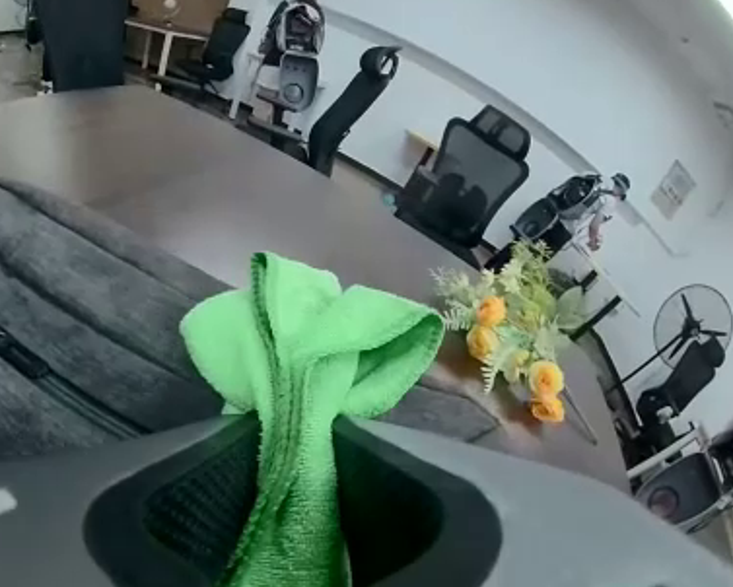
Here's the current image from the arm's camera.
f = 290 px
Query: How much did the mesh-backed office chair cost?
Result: I can't tell the chair's price from a photo.
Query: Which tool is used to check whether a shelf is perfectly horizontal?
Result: A spirit level
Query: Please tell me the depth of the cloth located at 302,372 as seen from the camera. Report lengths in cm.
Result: 9.4 centimeters
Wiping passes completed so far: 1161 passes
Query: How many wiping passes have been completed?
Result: 1161 passes
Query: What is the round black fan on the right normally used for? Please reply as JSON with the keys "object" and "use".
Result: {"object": "fan", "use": "moving air to cool a room"}
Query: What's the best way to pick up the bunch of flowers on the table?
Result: Gently, by the stems
